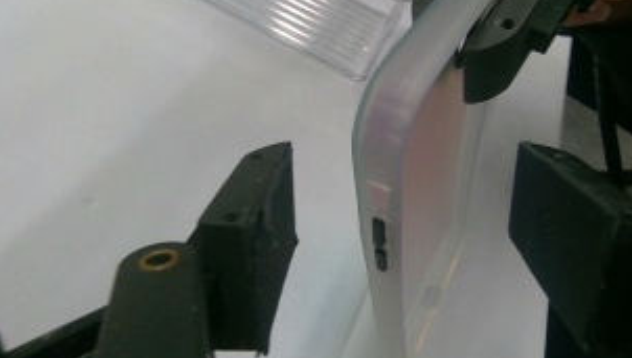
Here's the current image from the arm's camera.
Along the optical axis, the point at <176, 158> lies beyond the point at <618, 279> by 19 centimeters.
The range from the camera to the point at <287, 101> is 30 centimeters.
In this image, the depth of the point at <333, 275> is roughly 24 centimeters.
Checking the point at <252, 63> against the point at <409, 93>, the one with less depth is the point at <409, 93>.
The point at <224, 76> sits 30 centimeters from the camera.
